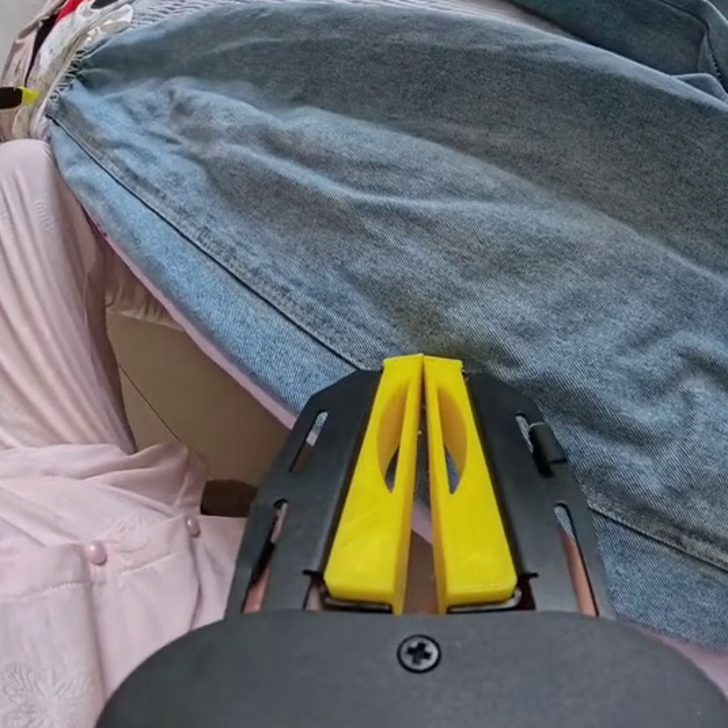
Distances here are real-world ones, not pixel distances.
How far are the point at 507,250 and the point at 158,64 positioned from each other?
0.424 metres

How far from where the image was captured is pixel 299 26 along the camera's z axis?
0.221 metres

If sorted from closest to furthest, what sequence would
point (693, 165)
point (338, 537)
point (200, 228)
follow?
point (338, 537) → point (693, 165) → point (200, 228)

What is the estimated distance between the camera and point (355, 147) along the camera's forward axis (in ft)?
0.689

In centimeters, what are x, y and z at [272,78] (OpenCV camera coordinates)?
(-7.7, -21.4, 24.0)

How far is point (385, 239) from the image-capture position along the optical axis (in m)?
0.195

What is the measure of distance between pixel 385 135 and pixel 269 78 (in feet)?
0.402

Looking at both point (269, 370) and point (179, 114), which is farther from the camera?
point (179, 114)

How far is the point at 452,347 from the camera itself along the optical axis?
176 mm

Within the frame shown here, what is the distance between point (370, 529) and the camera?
0.069m

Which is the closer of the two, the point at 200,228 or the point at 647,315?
the point at 647,315

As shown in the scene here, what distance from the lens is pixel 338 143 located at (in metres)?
0.214

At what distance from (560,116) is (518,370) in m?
0.143

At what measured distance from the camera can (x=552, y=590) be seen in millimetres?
53

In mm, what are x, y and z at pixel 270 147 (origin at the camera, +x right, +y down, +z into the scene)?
(-66, -143, 230)

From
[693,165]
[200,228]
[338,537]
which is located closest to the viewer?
[338,537]

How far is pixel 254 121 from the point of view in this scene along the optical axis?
0.782 ft

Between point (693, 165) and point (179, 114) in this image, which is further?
point (179, 114)

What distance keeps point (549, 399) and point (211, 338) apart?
18.5cm

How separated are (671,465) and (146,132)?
0.463 meters

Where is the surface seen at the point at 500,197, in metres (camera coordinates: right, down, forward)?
(0.069, -0.087, 0.179)

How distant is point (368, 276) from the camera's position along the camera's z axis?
195 mm

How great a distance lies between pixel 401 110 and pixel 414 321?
5.38 inches
